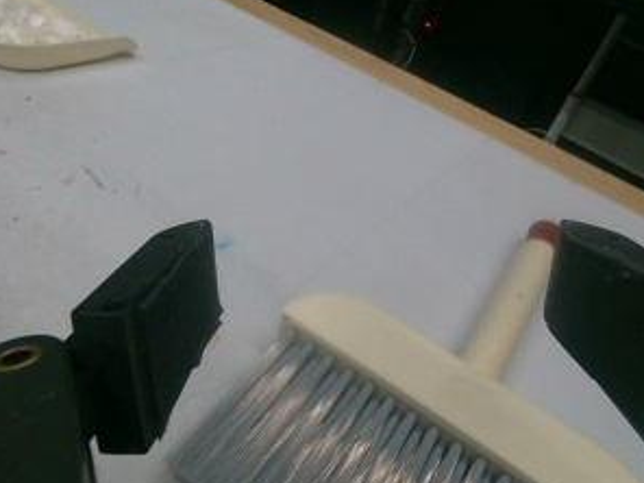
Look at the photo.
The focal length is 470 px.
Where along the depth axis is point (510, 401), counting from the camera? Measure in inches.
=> The depth is 7.1 inches.
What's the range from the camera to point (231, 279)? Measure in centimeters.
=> The depth is 23.4 centimeters.
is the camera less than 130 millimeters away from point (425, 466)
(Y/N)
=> N
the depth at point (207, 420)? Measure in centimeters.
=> About 17.1 centimeters from the camera.
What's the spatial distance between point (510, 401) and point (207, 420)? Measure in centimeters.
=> My estimate is 11.4 centimeters.
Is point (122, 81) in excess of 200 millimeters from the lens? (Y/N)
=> Y
